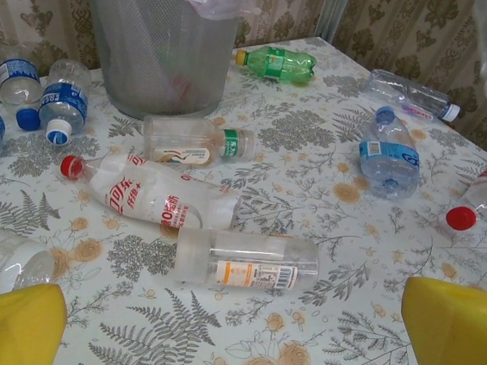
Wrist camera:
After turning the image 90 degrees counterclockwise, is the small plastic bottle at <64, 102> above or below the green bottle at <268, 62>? below
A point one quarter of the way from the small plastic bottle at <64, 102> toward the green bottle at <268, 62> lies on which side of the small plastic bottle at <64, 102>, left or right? right
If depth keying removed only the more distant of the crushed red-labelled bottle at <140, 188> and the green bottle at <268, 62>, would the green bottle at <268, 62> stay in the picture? no
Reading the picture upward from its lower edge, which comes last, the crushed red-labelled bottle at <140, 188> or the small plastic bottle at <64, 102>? the small plastic bottle
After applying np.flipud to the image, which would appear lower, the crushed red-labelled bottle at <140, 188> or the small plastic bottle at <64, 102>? the small plastic bottle
